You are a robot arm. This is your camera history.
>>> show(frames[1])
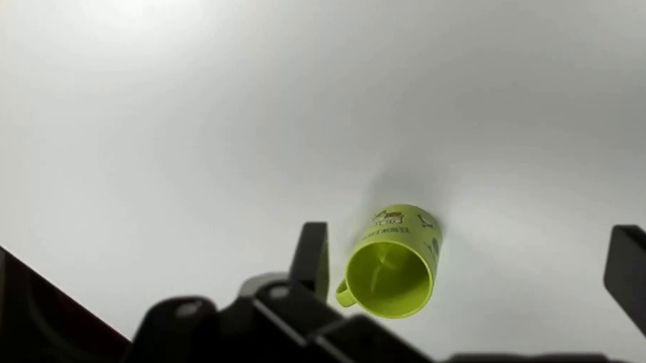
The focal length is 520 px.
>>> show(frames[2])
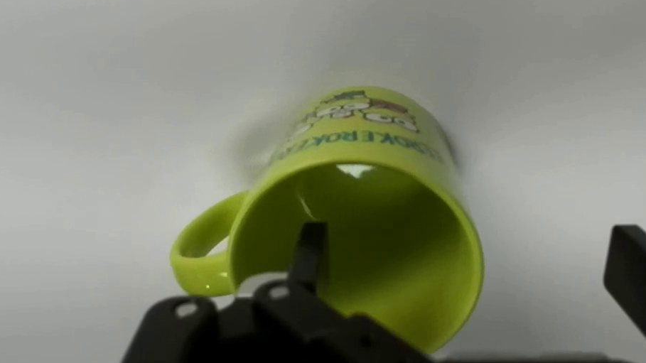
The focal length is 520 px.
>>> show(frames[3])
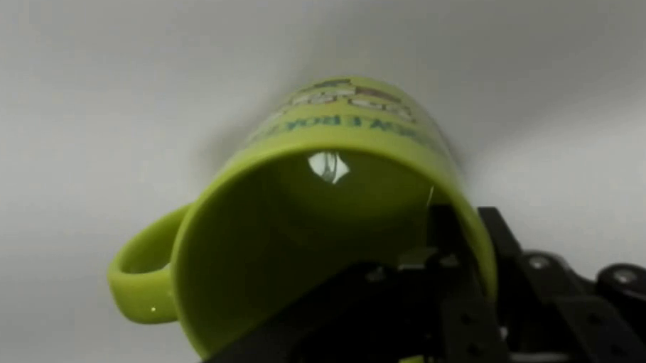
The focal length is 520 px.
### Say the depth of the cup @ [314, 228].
8.6 inches

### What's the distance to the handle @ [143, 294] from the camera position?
6.3 inches

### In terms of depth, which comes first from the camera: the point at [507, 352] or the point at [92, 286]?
the point at [507, 352]

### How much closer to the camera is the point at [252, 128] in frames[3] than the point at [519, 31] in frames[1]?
9.6 inches

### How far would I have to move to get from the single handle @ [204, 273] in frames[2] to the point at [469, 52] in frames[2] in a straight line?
5.7 inches

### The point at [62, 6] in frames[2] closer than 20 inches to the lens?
yes

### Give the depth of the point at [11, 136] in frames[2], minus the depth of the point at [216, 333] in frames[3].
4.6 inches

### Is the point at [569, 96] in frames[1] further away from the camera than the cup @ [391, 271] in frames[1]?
no

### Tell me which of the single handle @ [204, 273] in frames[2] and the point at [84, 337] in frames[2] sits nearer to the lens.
the single handle @ [204, 273] in frames[2]

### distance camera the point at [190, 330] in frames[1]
4.1 inches

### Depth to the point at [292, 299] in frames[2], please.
4.5 inches

